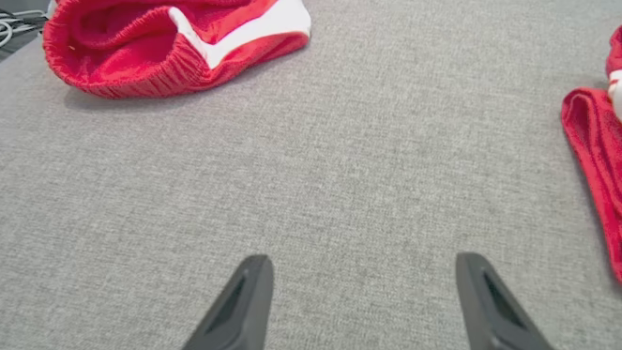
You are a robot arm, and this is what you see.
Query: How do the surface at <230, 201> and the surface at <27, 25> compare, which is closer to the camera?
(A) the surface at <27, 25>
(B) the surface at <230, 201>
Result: (B)
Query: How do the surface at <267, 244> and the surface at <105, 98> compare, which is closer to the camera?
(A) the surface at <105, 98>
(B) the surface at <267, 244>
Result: (B)
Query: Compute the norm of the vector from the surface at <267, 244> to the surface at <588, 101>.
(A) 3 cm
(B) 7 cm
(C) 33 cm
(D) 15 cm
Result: (D)
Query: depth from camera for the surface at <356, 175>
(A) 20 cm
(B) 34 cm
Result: (A)
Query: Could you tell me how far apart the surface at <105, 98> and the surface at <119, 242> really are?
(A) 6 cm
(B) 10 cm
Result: (B)
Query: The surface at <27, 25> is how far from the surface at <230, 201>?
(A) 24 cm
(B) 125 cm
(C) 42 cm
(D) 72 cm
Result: (B)
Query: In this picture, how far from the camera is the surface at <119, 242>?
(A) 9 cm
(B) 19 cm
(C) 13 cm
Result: (B)
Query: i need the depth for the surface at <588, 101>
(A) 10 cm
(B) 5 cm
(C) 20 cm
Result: (C)
